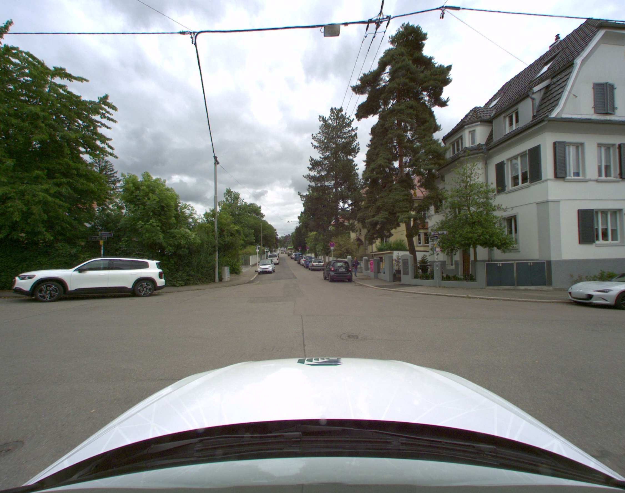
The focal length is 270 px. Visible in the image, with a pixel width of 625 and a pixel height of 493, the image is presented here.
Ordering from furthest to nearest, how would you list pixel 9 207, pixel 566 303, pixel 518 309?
pixel 9 207 → pixel 566 303 → pixel 518 309

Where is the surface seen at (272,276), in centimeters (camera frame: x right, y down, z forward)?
(-375, 281, 2513)

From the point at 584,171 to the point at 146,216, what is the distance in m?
22.7

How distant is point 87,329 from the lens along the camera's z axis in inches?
235

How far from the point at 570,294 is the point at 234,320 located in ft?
38.4

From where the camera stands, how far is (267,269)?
28.5 metres

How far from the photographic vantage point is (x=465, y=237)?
528 inches

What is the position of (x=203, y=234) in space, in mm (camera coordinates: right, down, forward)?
(-7235, -801, 17927)

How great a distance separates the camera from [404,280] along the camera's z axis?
1617 cm

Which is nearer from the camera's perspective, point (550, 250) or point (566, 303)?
point (566, 303)

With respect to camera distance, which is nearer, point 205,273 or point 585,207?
point 585,207

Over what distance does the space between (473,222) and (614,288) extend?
5.75 metres

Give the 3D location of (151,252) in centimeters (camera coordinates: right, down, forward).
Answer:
(-900, 37, 1523)

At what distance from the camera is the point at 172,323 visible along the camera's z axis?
6522mm

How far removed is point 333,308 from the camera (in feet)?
27.7

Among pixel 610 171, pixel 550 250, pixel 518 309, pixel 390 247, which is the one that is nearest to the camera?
pixel 518 309

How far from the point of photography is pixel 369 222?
57.2 ft

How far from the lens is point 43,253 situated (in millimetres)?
12515

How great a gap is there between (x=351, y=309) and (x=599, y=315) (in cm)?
671

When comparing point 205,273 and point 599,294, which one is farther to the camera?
point 205,273

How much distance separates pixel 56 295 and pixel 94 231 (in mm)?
5112

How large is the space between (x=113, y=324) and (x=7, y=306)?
18.3 ft

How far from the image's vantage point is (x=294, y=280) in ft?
65.0
